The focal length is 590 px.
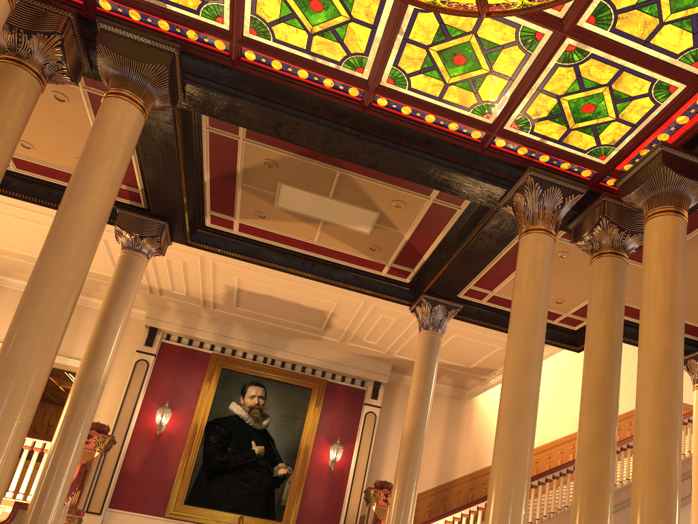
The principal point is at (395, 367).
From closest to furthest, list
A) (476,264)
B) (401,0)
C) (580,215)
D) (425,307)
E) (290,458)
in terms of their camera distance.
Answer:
(401,0)
(580,215)
(476,264)
(425,307)
(290,458)

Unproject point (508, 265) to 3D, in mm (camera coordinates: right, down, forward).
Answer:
(1540, -1413, 8167)

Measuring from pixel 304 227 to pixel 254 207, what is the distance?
704 millimetres

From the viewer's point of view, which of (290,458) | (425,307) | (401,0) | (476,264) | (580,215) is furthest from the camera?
(290,458)

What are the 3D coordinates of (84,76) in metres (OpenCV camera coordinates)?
(-2.96, -2.73, 5.55)

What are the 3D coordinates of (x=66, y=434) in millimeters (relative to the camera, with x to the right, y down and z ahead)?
(-3888, 788, 7018)

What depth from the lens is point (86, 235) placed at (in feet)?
15.0

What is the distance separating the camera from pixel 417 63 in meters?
5.14

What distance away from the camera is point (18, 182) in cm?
801

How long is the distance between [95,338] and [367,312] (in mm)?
4708

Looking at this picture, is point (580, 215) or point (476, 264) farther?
point (476, 264)

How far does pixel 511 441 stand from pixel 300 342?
331 inches

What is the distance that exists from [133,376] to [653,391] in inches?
407

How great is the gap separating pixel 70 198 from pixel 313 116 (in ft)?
7.56

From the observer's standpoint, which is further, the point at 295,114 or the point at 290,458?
the point at 290,458

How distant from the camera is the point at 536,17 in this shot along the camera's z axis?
14.8ft

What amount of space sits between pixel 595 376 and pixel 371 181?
133 inches

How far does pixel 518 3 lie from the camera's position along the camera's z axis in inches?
167

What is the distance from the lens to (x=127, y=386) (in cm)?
1191

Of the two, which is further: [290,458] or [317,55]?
[290,458]

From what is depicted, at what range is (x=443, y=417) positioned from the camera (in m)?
14.0

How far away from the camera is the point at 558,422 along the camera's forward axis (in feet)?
48.7

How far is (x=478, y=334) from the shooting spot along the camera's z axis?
10.9 m
